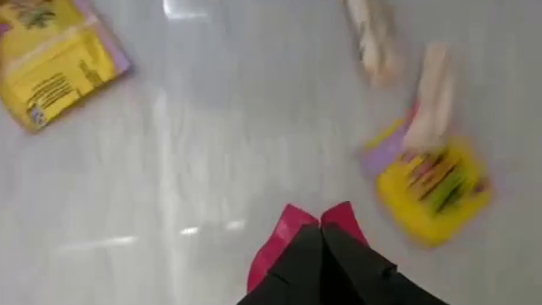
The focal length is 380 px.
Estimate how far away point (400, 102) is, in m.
0.256
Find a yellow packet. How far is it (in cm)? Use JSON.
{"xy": [433, 185], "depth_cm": 24.0}
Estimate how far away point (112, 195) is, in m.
0.242
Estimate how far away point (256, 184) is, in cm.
24.8
